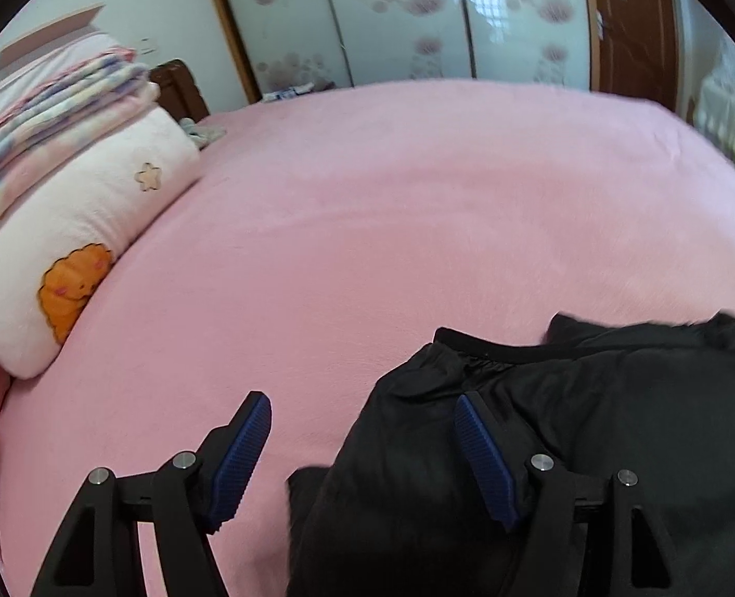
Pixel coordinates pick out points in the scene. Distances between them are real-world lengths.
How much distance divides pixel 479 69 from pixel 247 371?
5.882ft

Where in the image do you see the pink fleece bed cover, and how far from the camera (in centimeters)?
(387, 212), 40.4 centimeters

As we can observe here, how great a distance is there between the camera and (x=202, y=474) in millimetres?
67

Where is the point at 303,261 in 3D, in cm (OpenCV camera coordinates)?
(-7.5, -4.4, 36.9)

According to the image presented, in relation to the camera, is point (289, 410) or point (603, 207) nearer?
point (289, 410)

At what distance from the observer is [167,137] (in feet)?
1.731

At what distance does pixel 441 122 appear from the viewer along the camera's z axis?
2.036ft

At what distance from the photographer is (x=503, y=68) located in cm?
125.7

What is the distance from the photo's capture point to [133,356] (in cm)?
32.2

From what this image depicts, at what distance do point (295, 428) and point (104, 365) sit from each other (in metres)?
0.315

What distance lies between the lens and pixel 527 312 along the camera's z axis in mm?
264

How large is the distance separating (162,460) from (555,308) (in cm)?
39.2

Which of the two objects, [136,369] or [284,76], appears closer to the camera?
[136,369]

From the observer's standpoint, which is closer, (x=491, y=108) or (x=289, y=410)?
(x=289, y=410)

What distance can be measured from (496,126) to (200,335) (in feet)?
2.161

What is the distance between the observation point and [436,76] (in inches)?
55.42

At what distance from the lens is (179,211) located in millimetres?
576

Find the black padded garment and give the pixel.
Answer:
(569, 456)

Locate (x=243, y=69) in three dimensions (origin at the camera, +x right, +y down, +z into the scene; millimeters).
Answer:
(-750, -1435, 1506)
